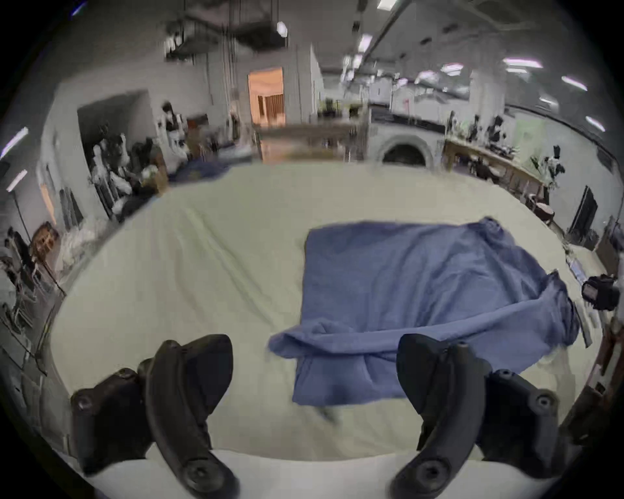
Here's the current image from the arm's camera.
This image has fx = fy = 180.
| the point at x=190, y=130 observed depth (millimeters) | 3356 |
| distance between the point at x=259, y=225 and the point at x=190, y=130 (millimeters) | 5095 |
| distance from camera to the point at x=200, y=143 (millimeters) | 3201 |
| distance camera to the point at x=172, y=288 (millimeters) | 268 |
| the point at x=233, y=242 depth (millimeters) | 363 |
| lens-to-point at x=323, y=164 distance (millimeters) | 819 |
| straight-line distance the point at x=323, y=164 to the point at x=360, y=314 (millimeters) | 766 |
